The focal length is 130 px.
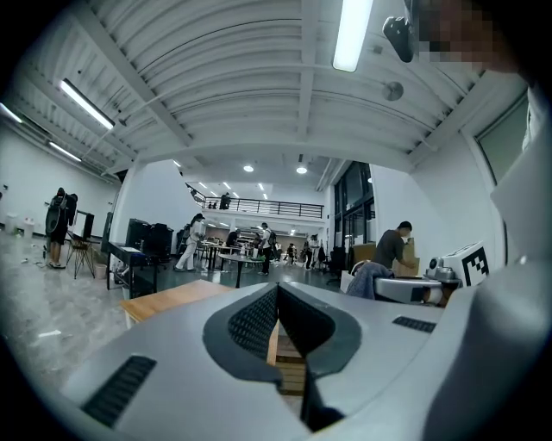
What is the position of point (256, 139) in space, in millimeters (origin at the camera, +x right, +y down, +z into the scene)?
(-277, -1179, 1708)

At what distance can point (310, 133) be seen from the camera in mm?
1625

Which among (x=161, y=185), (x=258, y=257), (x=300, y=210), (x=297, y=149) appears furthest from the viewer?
(x=300, y=210)

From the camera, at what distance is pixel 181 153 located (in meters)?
1.972

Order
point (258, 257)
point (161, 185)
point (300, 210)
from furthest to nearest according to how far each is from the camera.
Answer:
point (300, 210) → point (161, 185) → point (258, 257)

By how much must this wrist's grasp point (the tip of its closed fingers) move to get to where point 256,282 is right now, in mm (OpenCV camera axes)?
(-516, 1613, 3155)

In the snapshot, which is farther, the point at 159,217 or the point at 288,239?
the point at 288,239

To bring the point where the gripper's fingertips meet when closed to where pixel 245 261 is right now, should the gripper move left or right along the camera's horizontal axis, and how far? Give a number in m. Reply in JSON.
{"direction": "left", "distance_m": 0.484}

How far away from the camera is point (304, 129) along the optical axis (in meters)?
1.446

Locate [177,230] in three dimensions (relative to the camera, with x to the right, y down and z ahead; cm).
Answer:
(-370.6, 39.8, 422.9)

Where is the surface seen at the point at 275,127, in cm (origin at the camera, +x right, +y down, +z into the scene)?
(-0.1, -135.2, 165.7)

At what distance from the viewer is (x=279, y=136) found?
5.500 ft

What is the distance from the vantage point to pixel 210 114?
1.433 m

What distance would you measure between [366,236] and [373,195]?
4.128 ft

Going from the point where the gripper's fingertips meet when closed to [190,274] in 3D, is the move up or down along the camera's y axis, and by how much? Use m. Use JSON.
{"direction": "down", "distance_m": 1.319}

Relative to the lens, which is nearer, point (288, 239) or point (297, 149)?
point (297, 149)

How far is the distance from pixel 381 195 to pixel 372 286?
342.7cm

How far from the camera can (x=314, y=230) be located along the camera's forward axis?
6165 millimetres

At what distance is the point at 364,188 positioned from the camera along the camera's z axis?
3752mm

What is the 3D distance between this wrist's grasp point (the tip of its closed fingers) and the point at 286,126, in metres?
2.059

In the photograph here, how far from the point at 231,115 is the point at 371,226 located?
429.2cm

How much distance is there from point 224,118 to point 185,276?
3269 mm

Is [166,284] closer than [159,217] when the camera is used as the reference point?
Yes

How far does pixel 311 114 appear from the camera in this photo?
1.370m

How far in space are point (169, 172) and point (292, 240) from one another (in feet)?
18.934

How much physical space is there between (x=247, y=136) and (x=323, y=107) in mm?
1117

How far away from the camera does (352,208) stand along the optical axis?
440.6 centimetres
